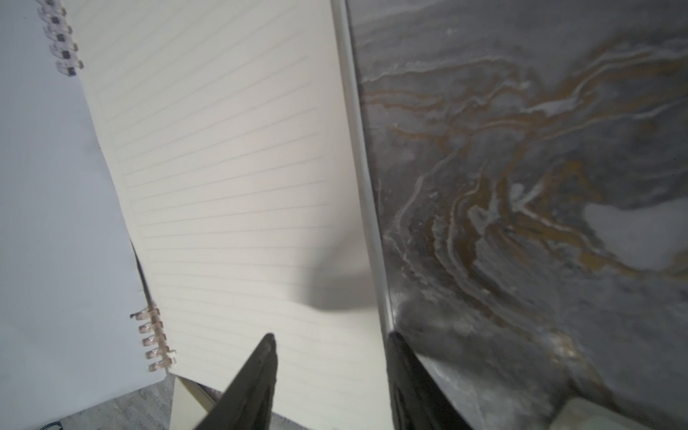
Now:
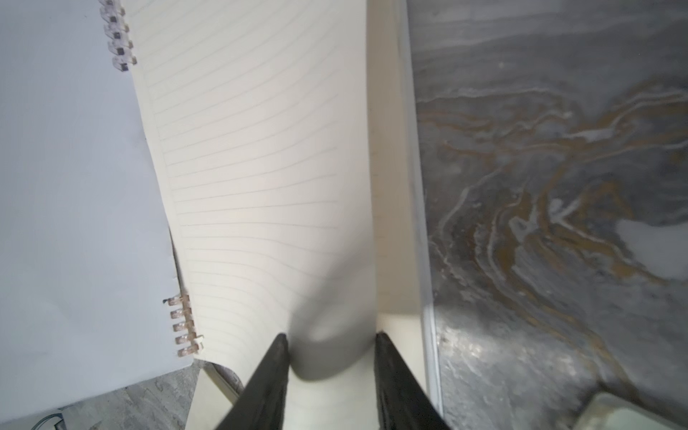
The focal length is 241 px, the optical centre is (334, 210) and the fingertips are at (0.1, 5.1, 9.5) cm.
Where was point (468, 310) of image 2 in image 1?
[431, 311]
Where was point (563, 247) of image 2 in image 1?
[527, 238]
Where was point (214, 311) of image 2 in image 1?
[186, 326]
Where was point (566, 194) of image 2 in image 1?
[527, 177]
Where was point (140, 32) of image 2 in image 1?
[83, 33]
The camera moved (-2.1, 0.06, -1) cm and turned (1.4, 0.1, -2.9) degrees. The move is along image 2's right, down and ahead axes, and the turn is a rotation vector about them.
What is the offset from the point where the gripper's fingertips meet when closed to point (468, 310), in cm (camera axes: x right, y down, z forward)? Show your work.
Same point in image 1: (431, 311)
Lens distortion: small
With the camera's turn undone = (431, 311) rotated by (-1.4, -0.1, 2.9) degrees = (426, 323)
Shift in x = 426 - 468 = -42 px
Pixels from centre = 426 - 334 = 92 px
Depth = (focal length * move right - pixels from centre * move ahead) / shift = (241 * (-2.1) - 92 * (-1)) / (-42) = (-506.1 - (-92)) / (-42) = -414.1 / (-42) = 9.9 cm
Right of the camera: about 5.5 cm
Down from the camera: about 3.8 cm
Offset = (right, down, depth) - fingertips = (5.5, 3.8, 9.9) - (0.1, 5.1, 9.5) = (5.4, -1.3, 0.4) cm
Is that point where the fingertips would close? no
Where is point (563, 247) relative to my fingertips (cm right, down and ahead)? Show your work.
Same point in image 1: (527, 238)
Lens distortion: small
With the camera's turn undone = (527, 238) rotated by (-1.4, -0.1, 2.9) degrees = (525, 254)
Shift in x = 525 - 563 = -38 px
Pixels from centre = 525 - 334 = 191 px
Depth = (focal length * move right - pixels from centre * move ahead) / shift = (241 * (-2.1) - 191 * (-1)) / (-38) = (-506.1 - (-191)) / (-38) = -315.1 / (-38) = 8.3 cm
Right of the camera = (x - centre x) * depth / focal length = (563 - 334) * 8.3 / 241 = 7.9 cm
Down from the camera = (y - centre y) * depth / focal length = (247 - 210) * 8.3 / 241 = 1.3 cm
Offset = (right, down, depth) - fingertips = (7.9, 1.3, 8.3) - (0.1, 5.1, 9.5) = (7.8, -3.8, -1.2) cm
Is that point where the fingertips would close? no
